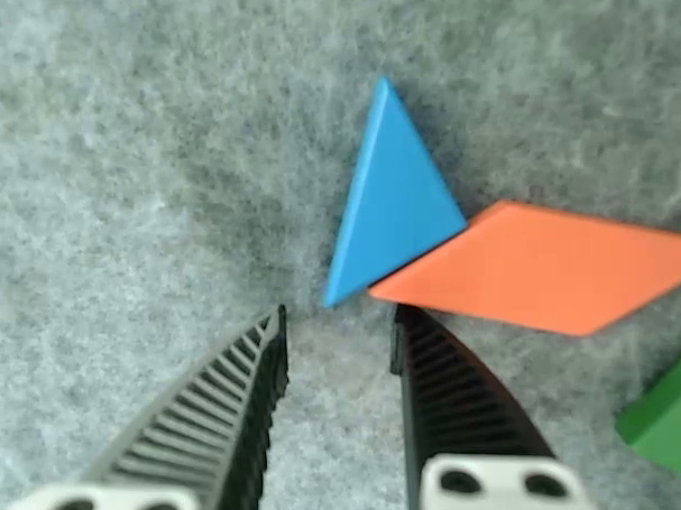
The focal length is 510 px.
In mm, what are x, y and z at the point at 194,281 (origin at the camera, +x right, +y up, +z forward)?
(-33, -6, 115)

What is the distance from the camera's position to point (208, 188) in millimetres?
106

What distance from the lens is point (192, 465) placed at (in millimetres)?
78

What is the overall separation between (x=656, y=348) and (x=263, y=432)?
97mm

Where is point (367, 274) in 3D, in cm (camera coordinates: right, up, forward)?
(0.6, -0.4, 10.6)

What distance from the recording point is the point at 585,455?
143 millimetres

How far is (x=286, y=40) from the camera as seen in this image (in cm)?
9.5

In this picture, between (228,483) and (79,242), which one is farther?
(79,242)

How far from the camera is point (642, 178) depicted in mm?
110

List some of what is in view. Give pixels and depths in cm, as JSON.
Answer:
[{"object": "blue triangle", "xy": [396, 203], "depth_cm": 10.1}, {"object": "green square", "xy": [666, 415], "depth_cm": 12.4}, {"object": "orange parallelogram", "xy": [543, 268], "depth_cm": 10.6}]

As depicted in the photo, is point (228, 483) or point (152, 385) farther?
point (152, 385)

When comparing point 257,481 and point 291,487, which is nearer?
point 257,481

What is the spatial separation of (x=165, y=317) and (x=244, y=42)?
0.064 metres

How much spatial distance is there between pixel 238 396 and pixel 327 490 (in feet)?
0.225

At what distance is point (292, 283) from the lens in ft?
0.381

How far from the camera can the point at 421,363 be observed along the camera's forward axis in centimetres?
10.1

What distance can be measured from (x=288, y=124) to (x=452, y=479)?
7.0cm

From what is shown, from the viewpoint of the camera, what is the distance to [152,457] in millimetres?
80
